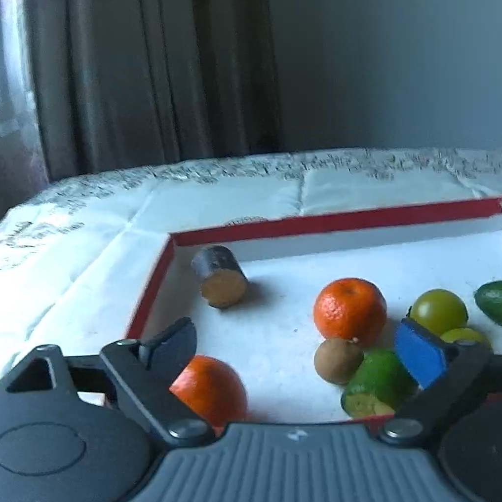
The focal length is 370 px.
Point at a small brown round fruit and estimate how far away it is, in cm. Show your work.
Position in the image: (338, 358)
Opposite edges: (323, 379), (348, 341)
Apparent span = √((348 - 323)² + (379 - 341)²) = 45 px
True span ≈ 2.4 cm
Depth = focal length · true span / apparent span = 370 · 2.4 / 45 = 19.7 cm
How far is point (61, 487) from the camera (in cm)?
3.9
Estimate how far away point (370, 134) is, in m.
1.15
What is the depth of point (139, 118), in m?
0.76
